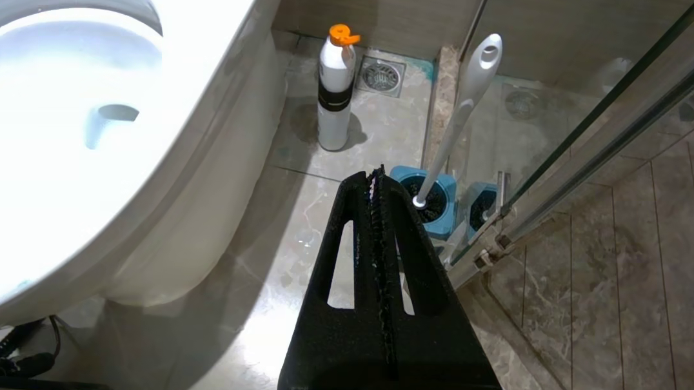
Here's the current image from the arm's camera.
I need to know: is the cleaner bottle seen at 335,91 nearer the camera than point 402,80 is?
Yep.
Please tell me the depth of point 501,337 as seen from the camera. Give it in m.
~0.634 m.
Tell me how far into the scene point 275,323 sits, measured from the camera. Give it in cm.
~66.3 cm.
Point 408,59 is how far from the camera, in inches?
~36.9 in.
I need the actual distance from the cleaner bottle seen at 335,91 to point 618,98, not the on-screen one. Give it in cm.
~46.0 cm.
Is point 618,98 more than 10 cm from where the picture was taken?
Yep.
